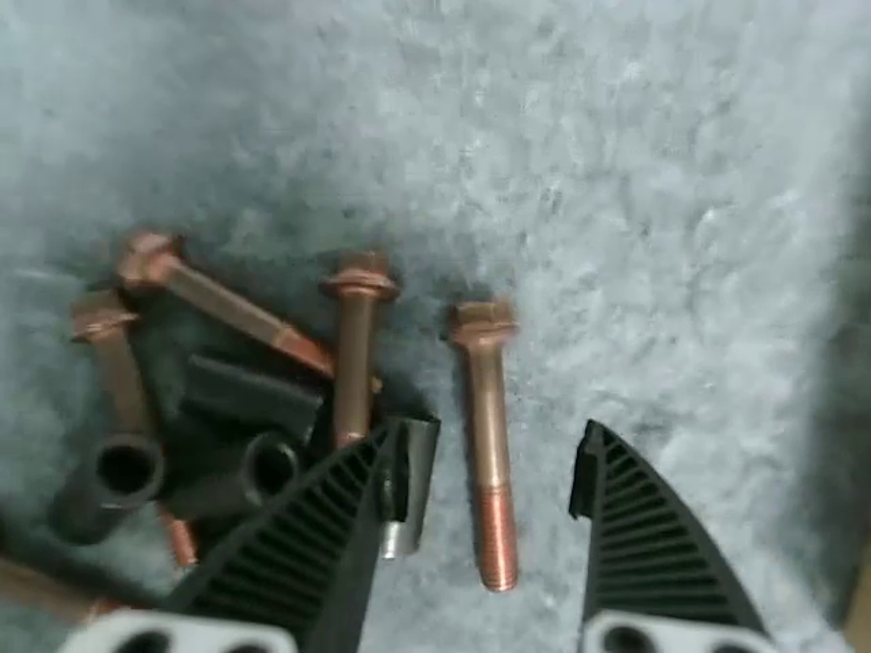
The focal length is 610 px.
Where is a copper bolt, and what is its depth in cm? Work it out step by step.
Location: (485, 325)
Opposite edges: (482, 302), (485, 587)
Size in pixels = √((485 - 482)² + (587 - 302)²) = 285 px
Real size ≈ 7.1 cm
Distance = focal length · real size / size in pixels = 610 · 7.1 / 285 = 15.2 cm
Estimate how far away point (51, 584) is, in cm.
15.2
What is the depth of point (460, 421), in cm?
15.9
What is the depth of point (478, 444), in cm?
15.2
